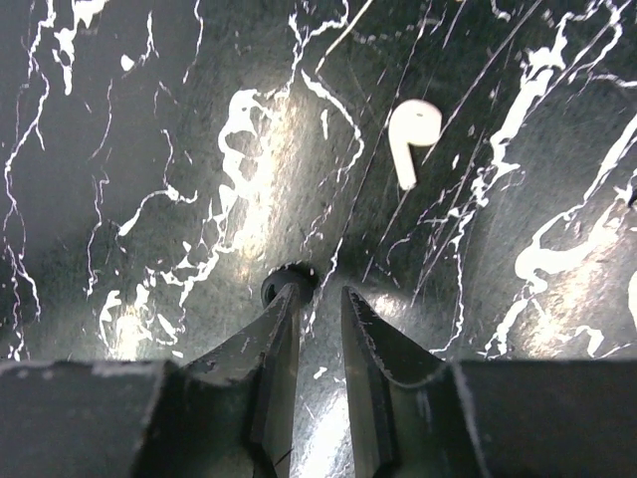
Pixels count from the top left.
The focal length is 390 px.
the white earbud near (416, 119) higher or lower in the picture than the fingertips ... Higher
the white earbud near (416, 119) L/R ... Right
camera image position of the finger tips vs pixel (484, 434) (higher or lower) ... Higher
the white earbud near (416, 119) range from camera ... 0.13m
